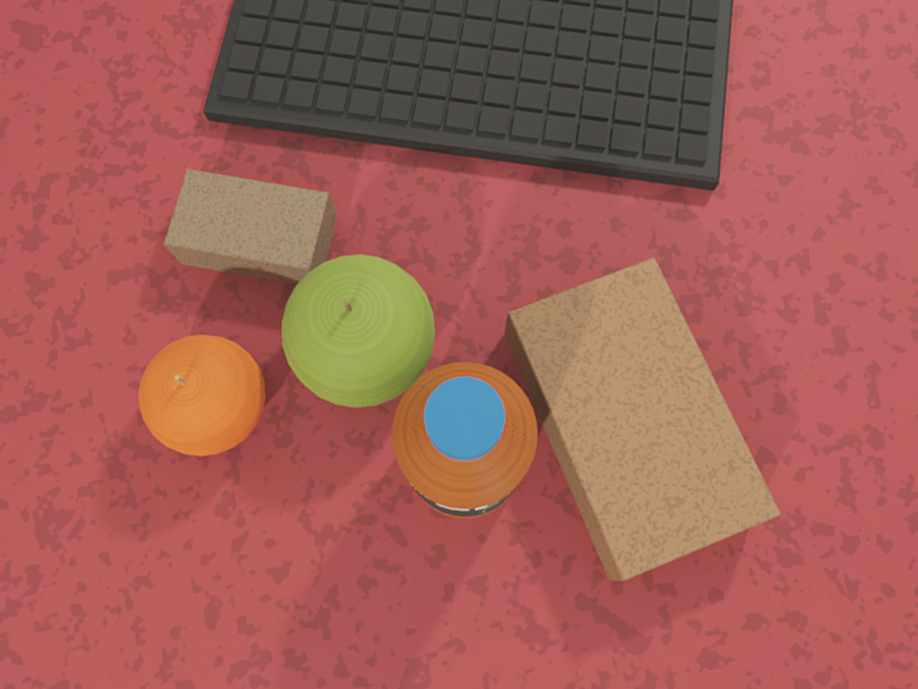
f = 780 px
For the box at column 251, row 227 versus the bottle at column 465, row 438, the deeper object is the box.
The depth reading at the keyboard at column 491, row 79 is 45.5 cm.
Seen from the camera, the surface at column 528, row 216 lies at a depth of 45.0 cm.
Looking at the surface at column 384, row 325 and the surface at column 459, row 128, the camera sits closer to the surface at column 384, row 325.
